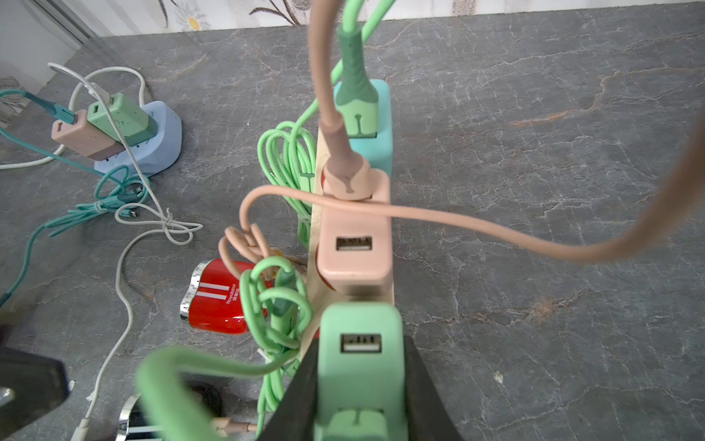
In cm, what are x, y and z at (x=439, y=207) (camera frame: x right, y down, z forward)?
(7.7, -0.6, 23.2)

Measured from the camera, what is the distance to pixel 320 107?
0.207 feet

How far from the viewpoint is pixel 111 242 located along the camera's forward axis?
11.55 inches

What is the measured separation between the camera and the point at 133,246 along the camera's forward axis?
0.28m

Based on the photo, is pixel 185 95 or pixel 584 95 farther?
pixel 185 95

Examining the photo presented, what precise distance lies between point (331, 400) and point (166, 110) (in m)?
0.40

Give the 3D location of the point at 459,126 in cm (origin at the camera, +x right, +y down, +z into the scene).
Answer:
(10.9, -8.6, 26.4)

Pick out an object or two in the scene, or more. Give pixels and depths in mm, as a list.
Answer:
- green charger (360, 344): 74 mm

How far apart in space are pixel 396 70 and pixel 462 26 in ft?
0.35

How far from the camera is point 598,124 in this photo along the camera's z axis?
0.772ft

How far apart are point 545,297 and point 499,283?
0.03m

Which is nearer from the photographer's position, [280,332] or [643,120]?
[280,332]

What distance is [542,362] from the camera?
173 mm

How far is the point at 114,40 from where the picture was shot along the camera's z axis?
0.52m

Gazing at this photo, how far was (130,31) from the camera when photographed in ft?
1.76

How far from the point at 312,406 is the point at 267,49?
0.46 meters

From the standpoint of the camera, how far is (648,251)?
18.6 centimetres
